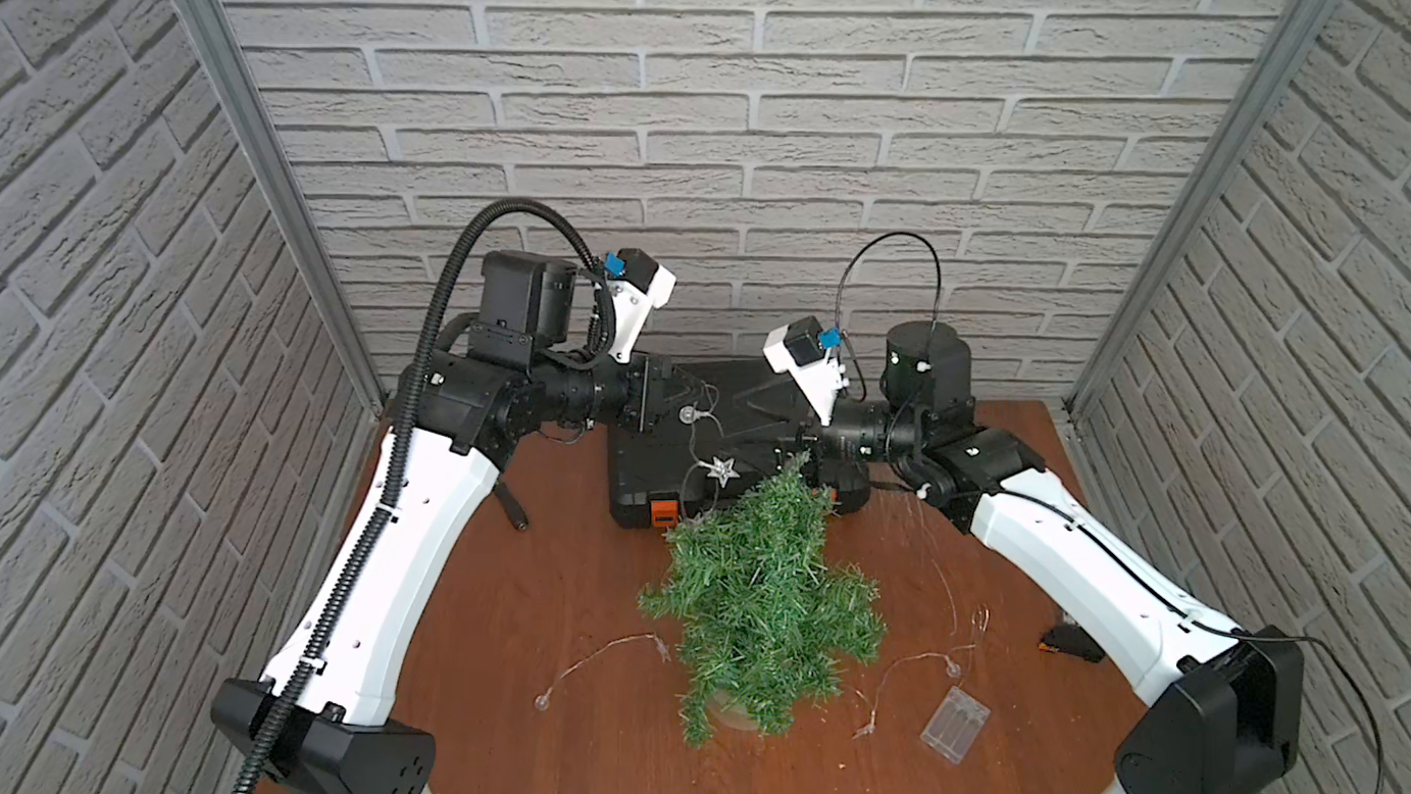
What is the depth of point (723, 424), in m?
0.736
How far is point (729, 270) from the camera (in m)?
1.090
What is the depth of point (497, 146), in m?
0.936
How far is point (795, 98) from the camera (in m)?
0.888
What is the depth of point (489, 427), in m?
0.473
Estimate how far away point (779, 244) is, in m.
1.049
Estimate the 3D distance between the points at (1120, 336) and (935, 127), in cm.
46.7
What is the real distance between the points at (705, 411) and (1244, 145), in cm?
75.9
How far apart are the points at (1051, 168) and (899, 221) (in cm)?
19.7
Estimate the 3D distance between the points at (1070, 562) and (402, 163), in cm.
90.4
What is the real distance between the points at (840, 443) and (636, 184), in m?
0.516
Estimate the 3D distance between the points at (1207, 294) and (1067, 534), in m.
0.662
